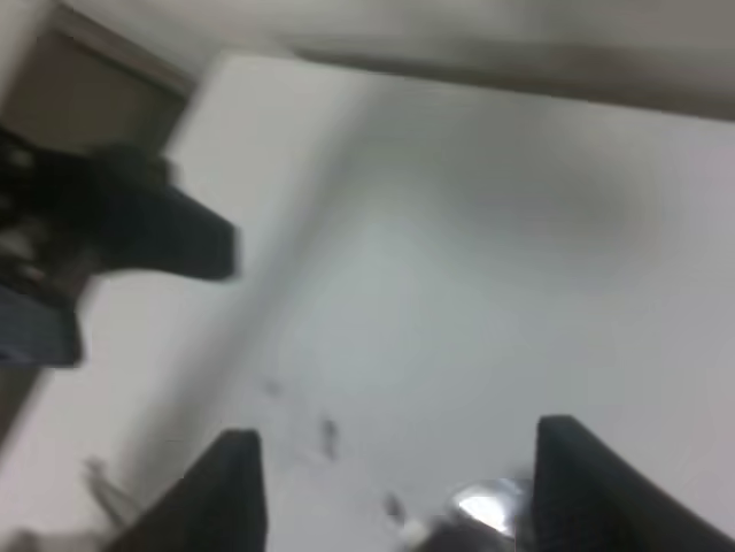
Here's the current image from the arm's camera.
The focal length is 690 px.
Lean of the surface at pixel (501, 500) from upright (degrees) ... 58 degrees
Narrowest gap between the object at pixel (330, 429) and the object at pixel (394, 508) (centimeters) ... 4.8 centimeters
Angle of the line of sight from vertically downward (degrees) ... 56 degrees
